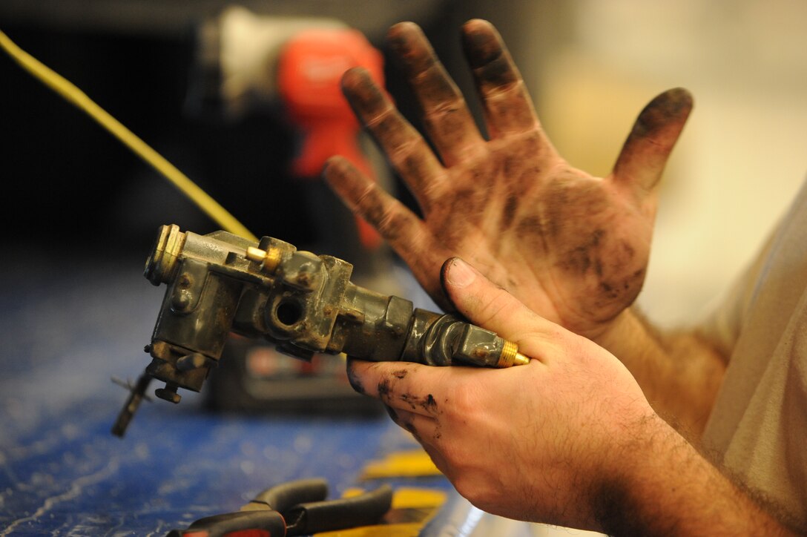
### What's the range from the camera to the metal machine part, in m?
~0.566 m.

